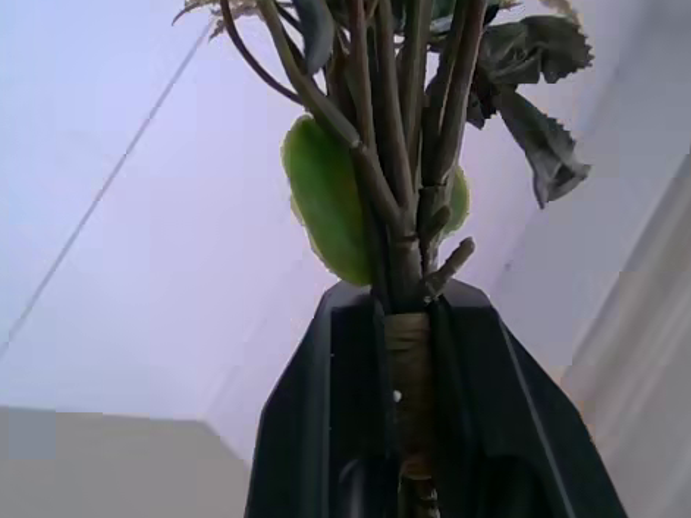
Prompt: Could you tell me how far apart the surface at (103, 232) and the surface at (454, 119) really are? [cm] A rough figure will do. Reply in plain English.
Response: About 62 cm, straight-line.

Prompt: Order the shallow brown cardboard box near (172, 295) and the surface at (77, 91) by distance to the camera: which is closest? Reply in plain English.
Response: I can't find the shallow brown cardboard box in this picture.

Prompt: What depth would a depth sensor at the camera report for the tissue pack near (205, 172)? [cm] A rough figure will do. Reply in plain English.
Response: No tissue pack in view, so I can't say.

